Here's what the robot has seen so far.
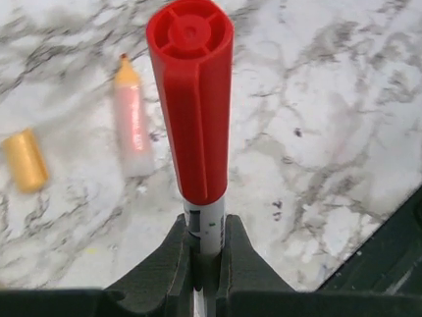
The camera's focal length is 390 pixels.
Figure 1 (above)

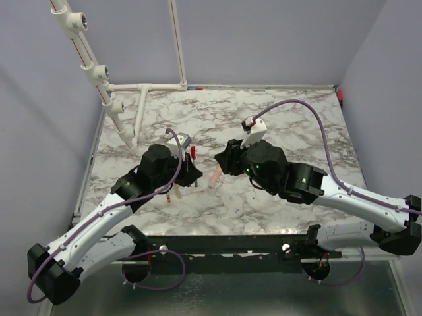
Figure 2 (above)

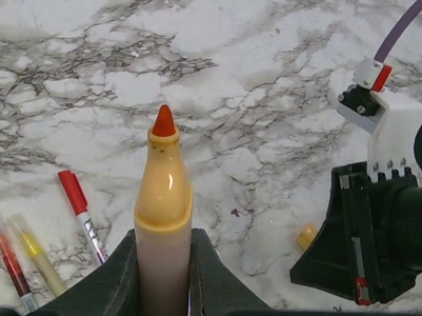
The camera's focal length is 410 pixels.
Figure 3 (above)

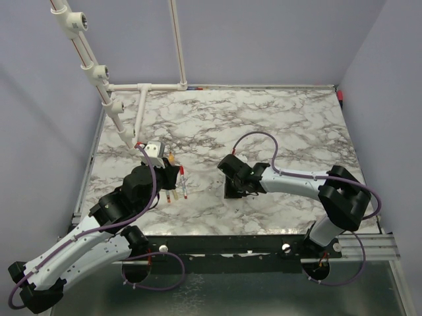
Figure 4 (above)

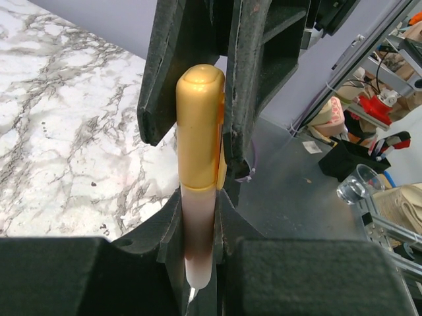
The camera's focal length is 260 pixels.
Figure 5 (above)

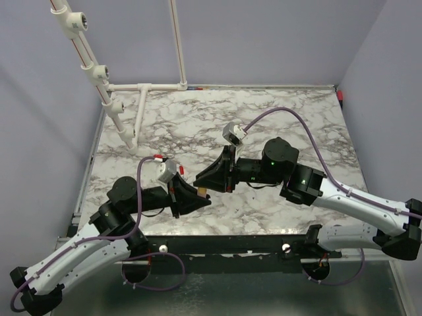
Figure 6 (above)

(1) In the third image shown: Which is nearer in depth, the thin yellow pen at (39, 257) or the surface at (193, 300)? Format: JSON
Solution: {"answer": "surface at (193, 300)"}
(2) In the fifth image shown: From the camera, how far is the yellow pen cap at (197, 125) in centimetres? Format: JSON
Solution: {"answer_cm": 8.1}
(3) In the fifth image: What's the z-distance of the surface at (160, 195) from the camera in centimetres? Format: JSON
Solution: {"answer_cm": 48.1}
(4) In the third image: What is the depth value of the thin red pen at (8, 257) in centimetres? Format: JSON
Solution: {"answer_cm": 31.6}
